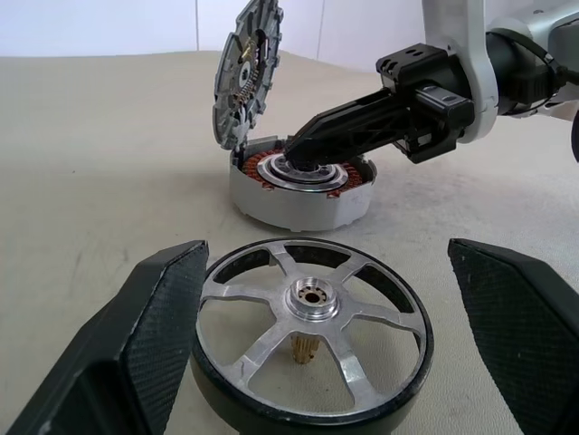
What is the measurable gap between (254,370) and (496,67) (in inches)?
7.73

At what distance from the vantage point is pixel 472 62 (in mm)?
178

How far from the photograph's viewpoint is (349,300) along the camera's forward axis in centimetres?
12.7

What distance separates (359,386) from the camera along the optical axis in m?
0.100

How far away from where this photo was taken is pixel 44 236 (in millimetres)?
189

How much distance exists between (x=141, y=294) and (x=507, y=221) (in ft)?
0.881

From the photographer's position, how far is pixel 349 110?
0.201 m

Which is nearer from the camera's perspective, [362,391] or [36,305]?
[362,391]

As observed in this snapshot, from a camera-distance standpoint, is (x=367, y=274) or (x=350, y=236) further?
(x=350, y=236)

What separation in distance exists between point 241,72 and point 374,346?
0.159 m

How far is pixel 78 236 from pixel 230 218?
85 mm

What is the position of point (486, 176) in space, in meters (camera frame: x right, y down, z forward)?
(0.180, -0.041, 0.326)

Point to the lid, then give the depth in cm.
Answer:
[246, 67], 20.3 cm

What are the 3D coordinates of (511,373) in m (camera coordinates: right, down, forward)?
(0.047, 0.033, 0.074)

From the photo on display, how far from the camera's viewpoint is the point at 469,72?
181mm

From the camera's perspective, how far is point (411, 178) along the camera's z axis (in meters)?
0.303

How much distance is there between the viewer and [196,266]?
0.304 ft

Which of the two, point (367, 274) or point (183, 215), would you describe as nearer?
point (367, 274)

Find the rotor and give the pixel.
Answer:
(313, 340)
